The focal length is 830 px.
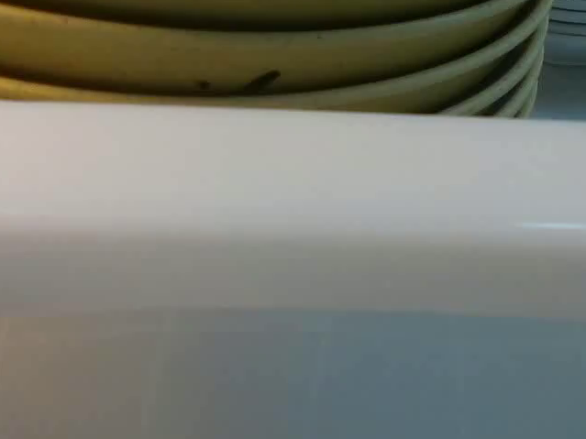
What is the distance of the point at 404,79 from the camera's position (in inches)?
6.86

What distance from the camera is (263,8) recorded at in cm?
15.7

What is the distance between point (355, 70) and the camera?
0.167 m

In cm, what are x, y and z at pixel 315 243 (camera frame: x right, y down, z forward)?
(0.3, 0.3, 11.6)

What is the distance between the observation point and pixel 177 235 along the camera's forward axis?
0.116 meters

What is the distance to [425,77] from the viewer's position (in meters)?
0.177

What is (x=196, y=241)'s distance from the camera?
0.116 meters

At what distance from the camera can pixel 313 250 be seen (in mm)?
116

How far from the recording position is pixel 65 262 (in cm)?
11.9

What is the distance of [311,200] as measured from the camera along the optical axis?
4.66 inches
